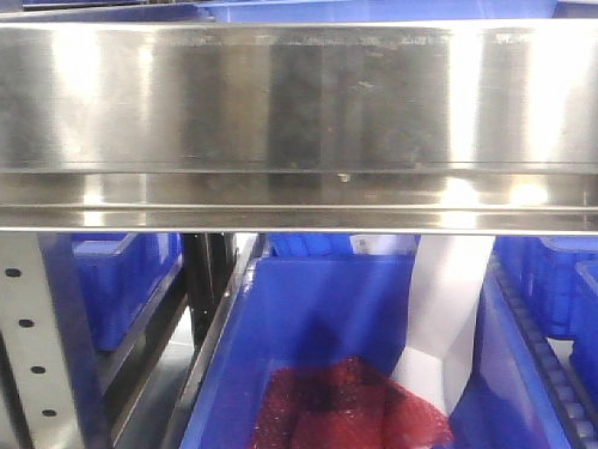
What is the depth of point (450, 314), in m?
0.847
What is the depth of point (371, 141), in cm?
27.1
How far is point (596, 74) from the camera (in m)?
0.259
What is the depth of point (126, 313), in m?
0.969
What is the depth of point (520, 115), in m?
0.264
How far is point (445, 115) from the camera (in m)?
0.264
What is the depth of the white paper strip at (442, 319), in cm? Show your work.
Endpoints: (406, 313), (477, 325)
Real span: about 10.7 cm
Span in the image = sqrt((477 - 406)^2 + (325 - 313)^2) = 72 px
Focal length: about 590 px
Distance = focal length * real span / span in the image = 590 * 10.7 / 72 = 87.7 cm
